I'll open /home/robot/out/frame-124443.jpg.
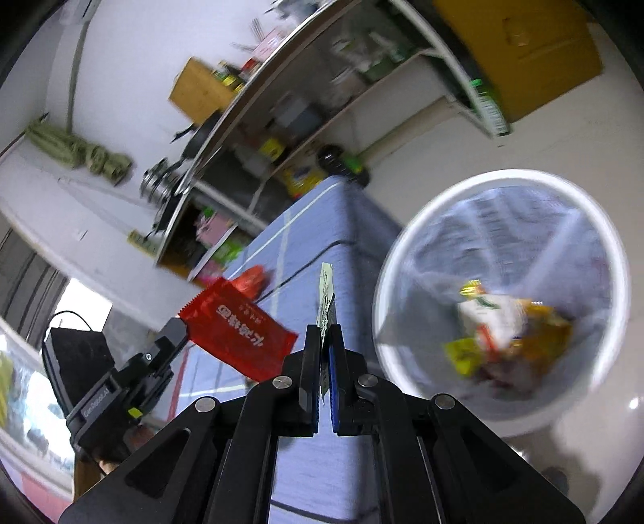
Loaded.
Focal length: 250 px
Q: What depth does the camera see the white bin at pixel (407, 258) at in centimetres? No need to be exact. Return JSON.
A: {"answer_cm": 26}
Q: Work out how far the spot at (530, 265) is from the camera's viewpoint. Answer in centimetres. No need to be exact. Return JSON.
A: {"answer_cm": 22}
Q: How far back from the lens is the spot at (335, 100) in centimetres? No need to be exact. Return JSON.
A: {"answer_cm": 85}
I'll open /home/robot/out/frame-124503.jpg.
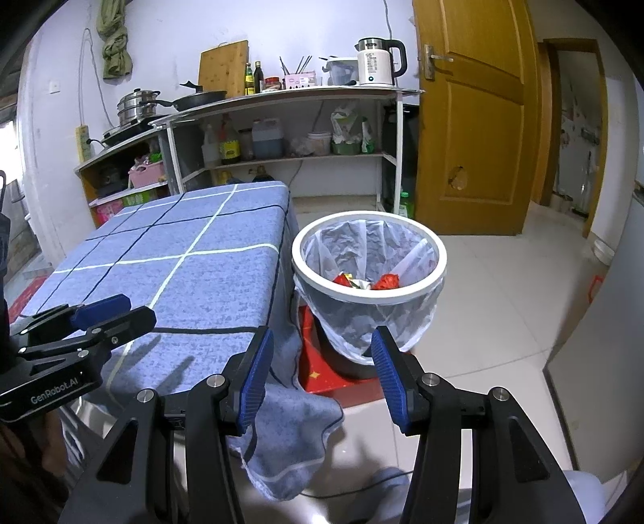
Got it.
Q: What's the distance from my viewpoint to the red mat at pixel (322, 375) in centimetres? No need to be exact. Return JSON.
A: {"answer_cm": 49}
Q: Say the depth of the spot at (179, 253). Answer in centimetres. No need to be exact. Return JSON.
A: {"answer_cm": 35}
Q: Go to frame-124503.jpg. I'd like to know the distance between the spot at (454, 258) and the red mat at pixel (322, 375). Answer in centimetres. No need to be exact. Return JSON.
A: {"answer_cm": 88}
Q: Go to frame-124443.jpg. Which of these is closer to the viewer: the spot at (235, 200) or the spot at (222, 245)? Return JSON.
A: {"answer": "spot at (235, 200)"}
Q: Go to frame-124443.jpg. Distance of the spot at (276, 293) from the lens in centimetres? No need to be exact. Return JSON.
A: {"answer_cm": 39}
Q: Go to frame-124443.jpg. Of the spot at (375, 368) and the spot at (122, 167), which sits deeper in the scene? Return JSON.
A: {"answer": "spot at (122, 167)"}
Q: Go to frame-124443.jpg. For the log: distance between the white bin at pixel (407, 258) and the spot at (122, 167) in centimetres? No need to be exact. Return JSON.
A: {"answer_cm": 186}
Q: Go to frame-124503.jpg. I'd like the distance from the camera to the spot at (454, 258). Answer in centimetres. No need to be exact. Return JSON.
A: {"answer_cm": 104}
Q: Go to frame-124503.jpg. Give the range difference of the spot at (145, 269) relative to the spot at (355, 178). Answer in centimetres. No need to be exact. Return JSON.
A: {"answer_cm": -110}
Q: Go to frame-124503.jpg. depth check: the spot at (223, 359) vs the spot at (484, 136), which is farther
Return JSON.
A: {"answer": "spot at (484, 136)"}
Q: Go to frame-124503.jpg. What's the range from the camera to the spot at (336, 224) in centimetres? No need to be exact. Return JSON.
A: {"answer_cm": 47}
